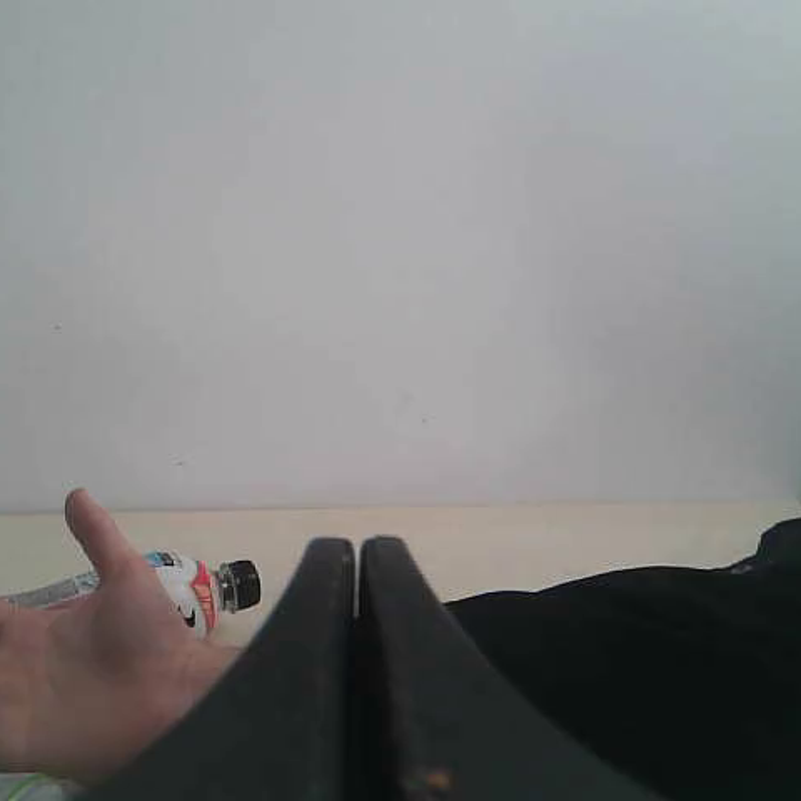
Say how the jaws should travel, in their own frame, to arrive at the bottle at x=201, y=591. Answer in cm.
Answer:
left by 8.7 cm, down by 22.8 cm, forward by 31.8 cm
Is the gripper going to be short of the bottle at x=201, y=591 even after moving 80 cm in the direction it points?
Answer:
no
